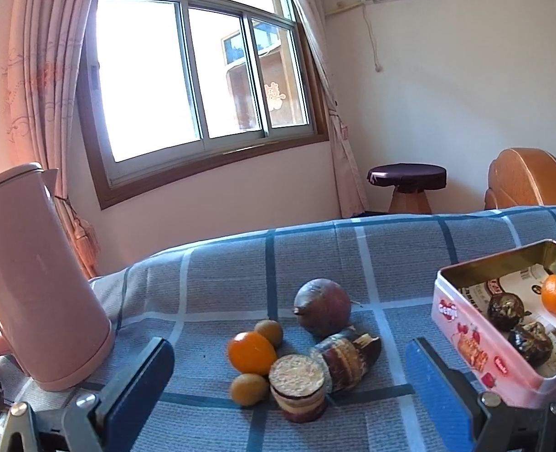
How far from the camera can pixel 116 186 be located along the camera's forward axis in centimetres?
94.3

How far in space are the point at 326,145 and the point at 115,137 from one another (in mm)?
1678

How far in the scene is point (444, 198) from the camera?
214.9 centimetres

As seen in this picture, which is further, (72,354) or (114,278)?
(114,278)

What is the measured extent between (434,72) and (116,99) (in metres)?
2.27

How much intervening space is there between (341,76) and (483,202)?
1686mm

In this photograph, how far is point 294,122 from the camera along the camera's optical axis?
2.04 meters

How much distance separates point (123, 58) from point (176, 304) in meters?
1.24

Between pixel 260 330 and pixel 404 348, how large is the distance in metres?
0.13

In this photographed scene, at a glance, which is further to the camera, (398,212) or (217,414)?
(398,212)

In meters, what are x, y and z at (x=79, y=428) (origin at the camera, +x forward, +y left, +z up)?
(0.046, 0.056, -0.052)

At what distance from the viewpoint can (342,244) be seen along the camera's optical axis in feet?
1.00

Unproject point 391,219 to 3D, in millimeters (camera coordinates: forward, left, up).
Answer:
(315, -135, 11)

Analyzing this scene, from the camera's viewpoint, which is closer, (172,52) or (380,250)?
(380,250)

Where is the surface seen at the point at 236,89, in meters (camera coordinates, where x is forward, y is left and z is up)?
(1.568, 0.259, 0.851)

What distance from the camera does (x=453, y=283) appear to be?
8.80 inches

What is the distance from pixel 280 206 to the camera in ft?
5.86

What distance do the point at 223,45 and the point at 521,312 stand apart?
183.6 cm

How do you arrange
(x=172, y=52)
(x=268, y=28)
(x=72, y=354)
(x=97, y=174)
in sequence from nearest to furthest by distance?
1. (x=72, y=354)
2. (x=97, y=174)
3. (x=172, y=52)
4. (x=268, y=28)

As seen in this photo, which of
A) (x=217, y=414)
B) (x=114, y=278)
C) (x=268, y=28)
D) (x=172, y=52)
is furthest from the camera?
(x=268, y=28)

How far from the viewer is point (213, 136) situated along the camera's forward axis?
55.70 inches

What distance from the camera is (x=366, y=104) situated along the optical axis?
224.7 cm

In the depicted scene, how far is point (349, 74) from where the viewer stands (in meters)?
2.22
